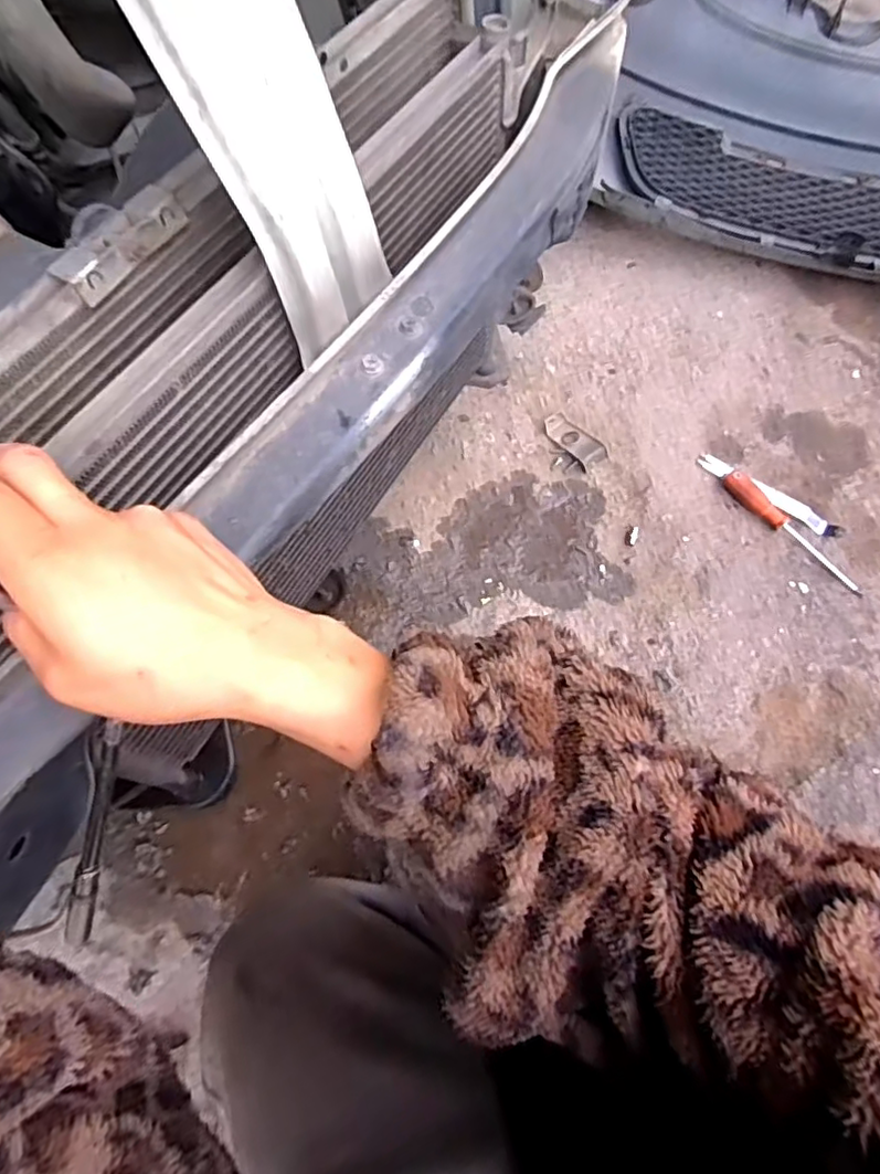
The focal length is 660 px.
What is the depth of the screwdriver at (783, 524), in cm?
99.0
